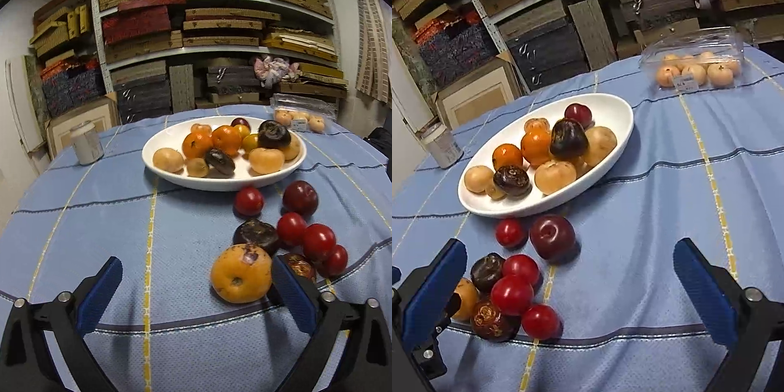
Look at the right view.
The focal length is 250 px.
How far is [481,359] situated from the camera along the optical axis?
0.558ft

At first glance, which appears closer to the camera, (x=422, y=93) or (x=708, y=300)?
(x=708, y=300)

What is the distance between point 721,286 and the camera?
0.08 m

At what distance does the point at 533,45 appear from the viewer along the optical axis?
1196mm

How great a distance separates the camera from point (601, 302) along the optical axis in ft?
0.60

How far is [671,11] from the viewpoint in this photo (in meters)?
0.96

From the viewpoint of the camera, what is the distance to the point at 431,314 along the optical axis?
0.07 metres

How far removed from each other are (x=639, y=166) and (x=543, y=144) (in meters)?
0.12

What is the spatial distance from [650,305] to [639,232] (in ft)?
0.22

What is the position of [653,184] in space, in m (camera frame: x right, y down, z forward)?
(0.065, -0.011, 0.246)

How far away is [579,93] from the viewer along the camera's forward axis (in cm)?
51.3

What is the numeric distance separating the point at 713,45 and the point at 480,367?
48.7cm

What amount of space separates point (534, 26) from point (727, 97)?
1.22m

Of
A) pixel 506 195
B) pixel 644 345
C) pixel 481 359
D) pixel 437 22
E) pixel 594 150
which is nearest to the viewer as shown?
pixel 644 345

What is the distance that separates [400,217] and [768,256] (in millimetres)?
572

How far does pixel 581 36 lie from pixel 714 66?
1.08 metres

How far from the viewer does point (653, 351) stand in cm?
14.2

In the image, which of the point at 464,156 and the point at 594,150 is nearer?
the point at 594,150

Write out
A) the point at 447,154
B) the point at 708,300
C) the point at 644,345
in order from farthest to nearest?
1. the point at 447,154
2. the point at 644,345
3. the point at 708,300

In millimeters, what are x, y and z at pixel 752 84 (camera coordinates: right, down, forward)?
(259, -162, 303)

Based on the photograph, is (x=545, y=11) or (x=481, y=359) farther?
(x=545, y=11)

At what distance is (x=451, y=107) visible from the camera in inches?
54.26

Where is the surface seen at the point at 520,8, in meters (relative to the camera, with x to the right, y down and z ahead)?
(-0.344, -0.976, 1.029)
